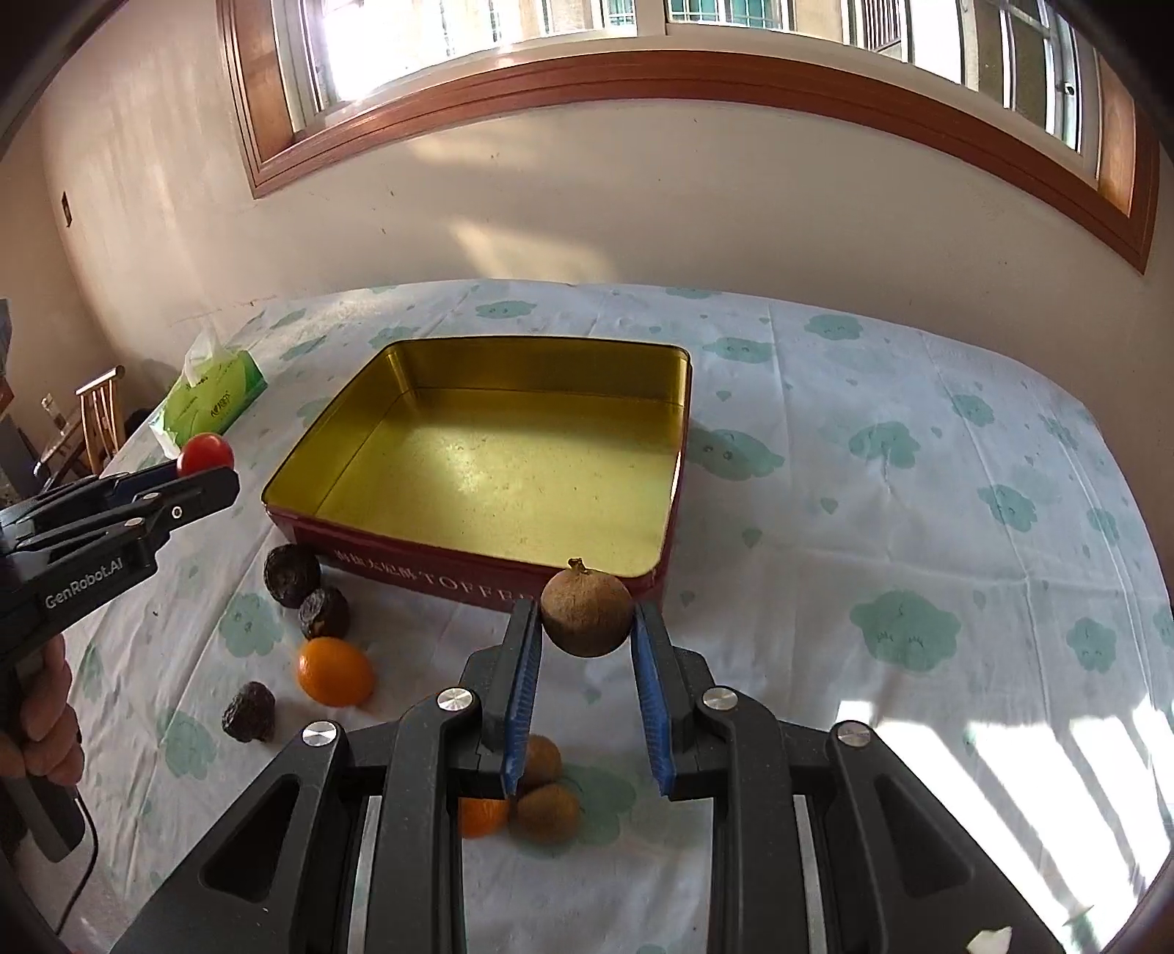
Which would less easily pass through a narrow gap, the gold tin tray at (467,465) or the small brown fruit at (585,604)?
the gold tin tray
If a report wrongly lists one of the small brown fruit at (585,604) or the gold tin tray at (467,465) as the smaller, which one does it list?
the gold tin tray
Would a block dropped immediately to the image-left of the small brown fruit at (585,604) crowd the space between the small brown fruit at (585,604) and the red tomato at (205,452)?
yes
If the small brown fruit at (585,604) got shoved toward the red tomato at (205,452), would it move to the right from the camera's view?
no
